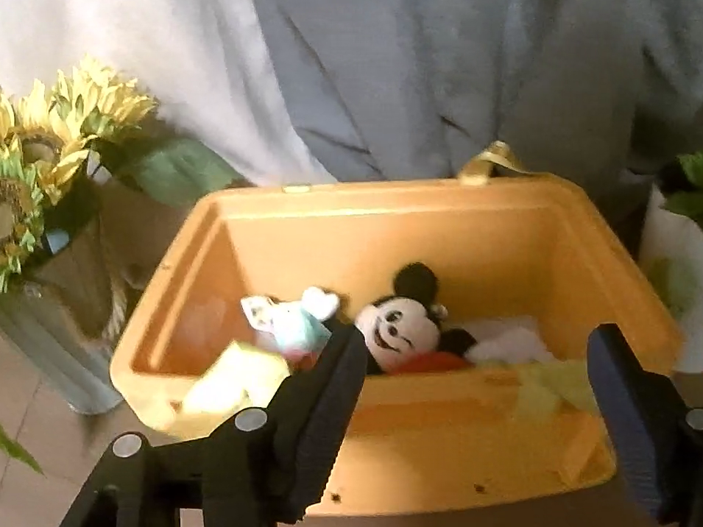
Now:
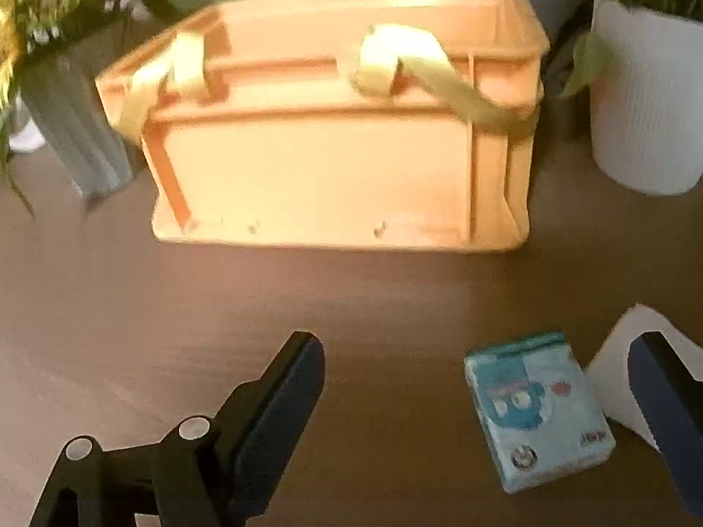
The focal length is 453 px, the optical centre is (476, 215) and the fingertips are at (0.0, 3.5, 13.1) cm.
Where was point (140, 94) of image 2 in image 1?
[198, 418]
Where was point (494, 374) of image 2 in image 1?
out of view
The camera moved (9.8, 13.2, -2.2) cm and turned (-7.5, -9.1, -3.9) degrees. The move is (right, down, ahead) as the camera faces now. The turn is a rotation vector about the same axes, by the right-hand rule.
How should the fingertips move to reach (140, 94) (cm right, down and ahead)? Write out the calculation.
Same point in image 1: (198, 418)
Lens distortion: too large to triangulate
Depth by eye ≈ 20.7 cm
Right of the camera ≈ -19.9 cm
Down from the camera ≈ -7.2 cm
Offset = (right, down, depth) - fingertips = (-19.9, -7.2, 20.7) - (0.0, 3.5, 13.1) = (-19.9, -10.7, 7.6) cm
Is that point where the fingertips would close? no
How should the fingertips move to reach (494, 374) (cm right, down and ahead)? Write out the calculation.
Same point in image 1: out of view, so can't triangulate
Depth by eye ≈ 20.5 cm
Right of the camera ≈ 0.9 cm
Down from the camera ≈ 7.5 cm
Offset = (right, down, depth) - fingertips = (0.9, 7.5, 20.5) - (0.0, 3.5, 13.1) = (0.9, 4.0, 7.4) cm
Is that point where the fingertips would close? no
